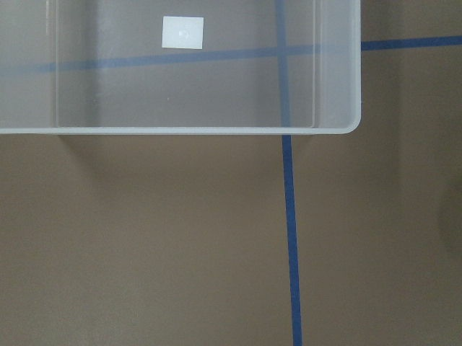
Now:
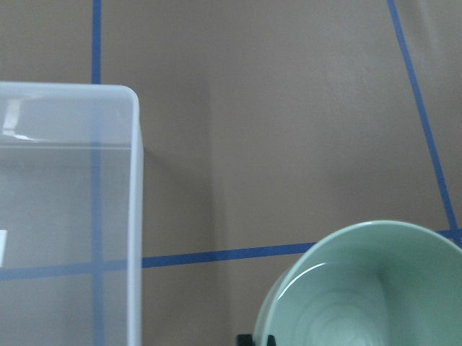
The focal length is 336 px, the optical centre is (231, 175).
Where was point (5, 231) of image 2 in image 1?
[202, 18]
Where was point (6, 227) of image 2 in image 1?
[203, 15]
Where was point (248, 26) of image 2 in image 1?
out of view
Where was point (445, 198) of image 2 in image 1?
out of view
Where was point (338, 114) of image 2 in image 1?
out of view
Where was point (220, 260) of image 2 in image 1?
[393, 48]
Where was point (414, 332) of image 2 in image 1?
out of view
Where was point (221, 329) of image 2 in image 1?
[393, 108]
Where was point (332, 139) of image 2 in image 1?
out of view
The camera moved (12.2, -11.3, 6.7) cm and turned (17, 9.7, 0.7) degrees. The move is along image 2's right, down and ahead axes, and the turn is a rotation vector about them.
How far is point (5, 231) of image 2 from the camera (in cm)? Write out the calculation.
Same point in image 1: (202, 18)
Lens distortion: small
With the camera's turn undone = (202, 18) rotated by (-17, -9.7, -0.7) degrees = (147, 126)
Shift in x = 147 - 5 = 142 px
Pixels from centre = 147 - 231 = -84 px
Depth = (focal length * move right - pixels from centre * move ahead) / shift = (336 * 12.2 - (-84) * 6.7) / 142 = (4099.2 - (-562.8)) / 142 = 4662 / 142 = 32.8 cm
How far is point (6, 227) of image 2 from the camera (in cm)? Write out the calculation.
Same point in image 1: (203, 15)
Lens distortion: small
With the camera's turn undone = (203, 15) rotated by (-17, -9.7, -0.7) degrees = (148, 123)
Shift in x = 148 - 6 = 142 px
Pixels from centre = 148 - 231 = -83 px
Depth = (focal length * move right - pixels from centre * move ahead) / shift = (336 * 12.2 - (-83) * 6.7) / 142 = (4099.2 - (-556.1)) / 142 = 4655.3 / 142 = 32.8 cm
